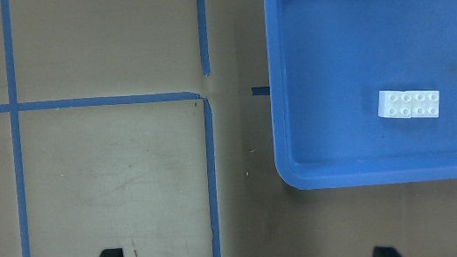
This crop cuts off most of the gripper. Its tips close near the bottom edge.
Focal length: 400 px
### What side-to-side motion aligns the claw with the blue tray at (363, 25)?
Right: 0.164 m

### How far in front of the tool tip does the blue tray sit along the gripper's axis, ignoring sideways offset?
0.349 m

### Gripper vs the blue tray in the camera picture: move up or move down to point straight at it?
Up

